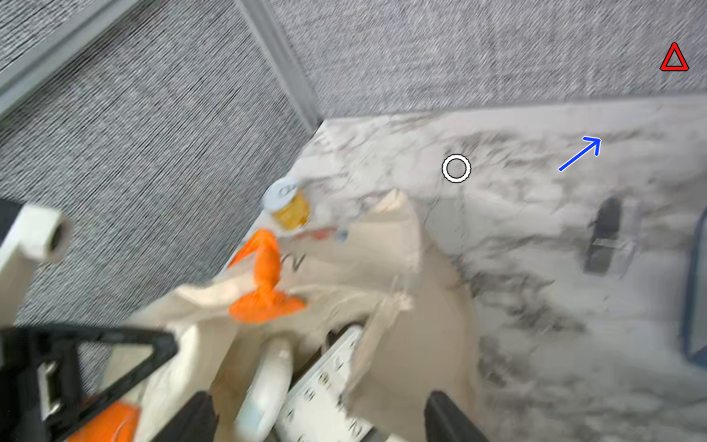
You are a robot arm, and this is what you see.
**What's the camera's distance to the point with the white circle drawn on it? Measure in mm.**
I'd estimate 543 millimeters.

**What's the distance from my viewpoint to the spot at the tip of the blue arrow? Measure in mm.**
I'd say 467 millimeters.

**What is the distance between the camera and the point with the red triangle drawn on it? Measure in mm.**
That's 415 millimeters.

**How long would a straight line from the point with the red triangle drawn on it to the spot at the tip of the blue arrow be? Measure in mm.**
Approximately 102 millimeters.

